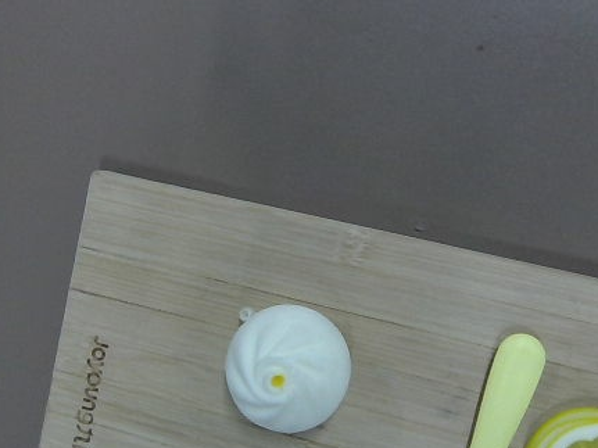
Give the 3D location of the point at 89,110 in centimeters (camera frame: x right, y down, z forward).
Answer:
(-11.4, -6.2, 35.4)

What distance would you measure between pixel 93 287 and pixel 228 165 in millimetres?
95

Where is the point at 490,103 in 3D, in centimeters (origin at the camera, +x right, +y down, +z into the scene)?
(9.5, -6.0, 31.5)

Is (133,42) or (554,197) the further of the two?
(133,42)

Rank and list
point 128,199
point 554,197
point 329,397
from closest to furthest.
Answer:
point 329,397 < point 554,197 < point 128,199

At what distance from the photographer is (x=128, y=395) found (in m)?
0.336

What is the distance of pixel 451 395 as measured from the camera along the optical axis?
0.305 m

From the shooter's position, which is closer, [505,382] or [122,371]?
[505,382]

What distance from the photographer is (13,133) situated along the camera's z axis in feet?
1.191

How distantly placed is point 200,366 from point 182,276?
0.047m

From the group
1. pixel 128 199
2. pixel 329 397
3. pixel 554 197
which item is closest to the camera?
pixel 329 397

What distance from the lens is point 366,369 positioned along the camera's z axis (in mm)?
313

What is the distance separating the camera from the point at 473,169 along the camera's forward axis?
31.7cm

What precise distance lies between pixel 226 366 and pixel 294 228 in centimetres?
7.4

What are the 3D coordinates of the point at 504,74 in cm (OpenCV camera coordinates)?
(10.1, -7.4, 31.3)

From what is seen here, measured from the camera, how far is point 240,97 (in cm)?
33.8

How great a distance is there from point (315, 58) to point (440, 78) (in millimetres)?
64

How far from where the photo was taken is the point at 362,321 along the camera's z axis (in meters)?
0.312

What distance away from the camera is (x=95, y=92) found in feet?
1.159

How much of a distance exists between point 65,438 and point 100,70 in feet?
0.652

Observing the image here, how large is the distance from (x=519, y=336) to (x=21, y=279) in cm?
26.7

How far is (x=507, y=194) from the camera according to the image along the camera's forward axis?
0.314m

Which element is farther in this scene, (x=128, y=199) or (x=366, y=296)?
(x=128, y=199)
